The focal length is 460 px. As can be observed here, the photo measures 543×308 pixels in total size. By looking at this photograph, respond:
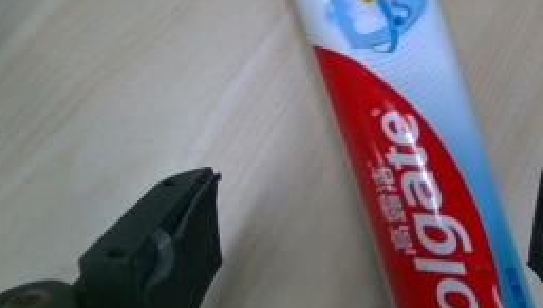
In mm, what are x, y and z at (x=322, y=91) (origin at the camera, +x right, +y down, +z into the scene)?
(18, -21, 158)

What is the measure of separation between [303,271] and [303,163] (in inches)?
1.38

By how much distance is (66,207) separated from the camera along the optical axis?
14.7 cm

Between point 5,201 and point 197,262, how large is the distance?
86 millimetres

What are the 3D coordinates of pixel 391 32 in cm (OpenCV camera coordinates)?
(3.7, -3.7, 13.8)

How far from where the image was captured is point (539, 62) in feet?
0.541

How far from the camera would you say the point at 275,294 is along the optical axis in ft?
0.471

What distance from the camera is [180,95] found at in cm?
15.6

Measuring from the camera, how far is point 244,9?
0.536 feet

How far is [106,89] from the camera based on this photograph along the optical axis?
0.509ft

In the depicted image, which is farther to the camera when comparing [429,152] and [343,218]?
[343,218]

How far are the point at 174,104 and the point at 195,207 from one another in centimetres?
7.4

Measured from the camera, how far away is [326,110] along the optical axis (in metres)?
0.157

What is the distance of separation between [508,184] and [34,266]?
0.155 m

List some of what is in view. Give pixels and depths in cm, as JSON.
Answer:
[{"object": "Colgate toothpaste tube", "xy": [413, 190], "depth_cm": 12.1}, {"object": "pale wooden desk", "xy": [43, 51], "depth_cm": 15.7}]

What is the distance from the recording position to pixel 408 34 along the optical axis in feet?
0.452

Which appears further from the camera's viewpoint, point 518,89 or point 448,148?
point 518,89
